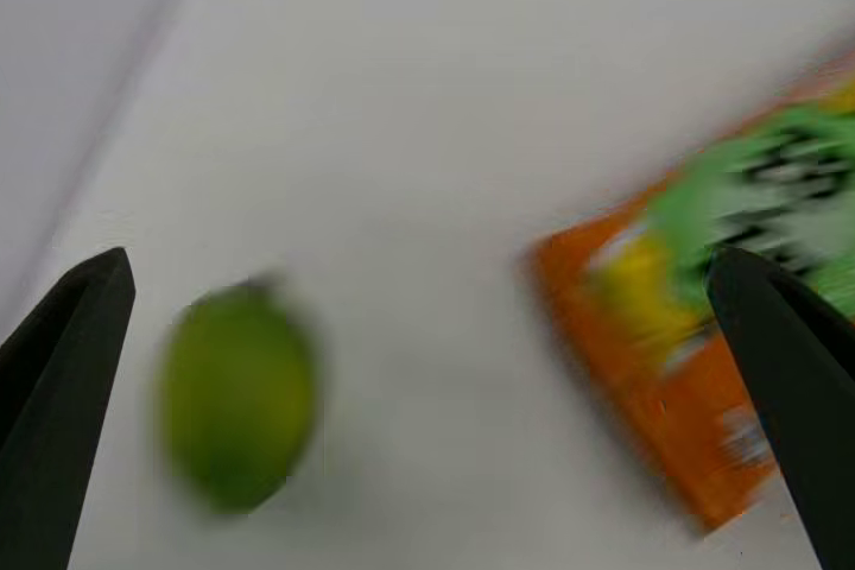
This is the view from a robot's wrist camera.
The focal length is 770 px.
Does the green rounded fruit measure less than 9 cm from side to side? Write 1 for yes and 0 for no.
=> 1
How long do you think the green rounded fruit is? Answer in a sentence.
=> The true length of the green rounded fruit, not its pixel size, is 8.5 cm.
Work out how far the green rounded fruit is from the camera's viewpoint. Answer in a sentence.
=> In this image, the depth of the green rounded fruit is roughly 27.2 cm.
